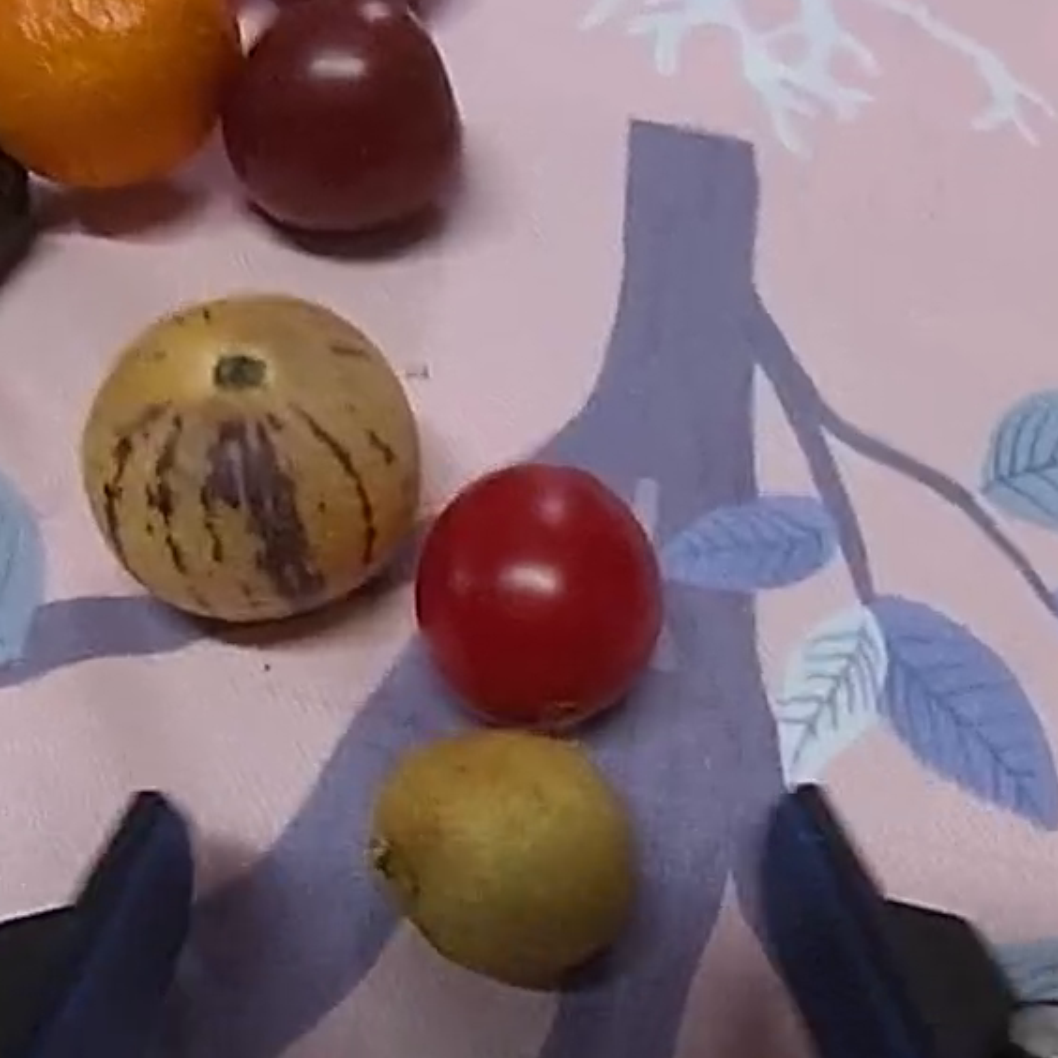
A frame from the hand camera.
To move the view from the small tan fruit at (501,837) over to the striped melon-like fruit at (252,466), should the camera pan left or right?
Answer: left
Suppose I rotate this shot 90° counterclockwise to make it portrait. Will the red cherry tomato at (533,574) sit lower or higher in the frame than the striped melon-like fruit at (252,466)?
Answer: higher
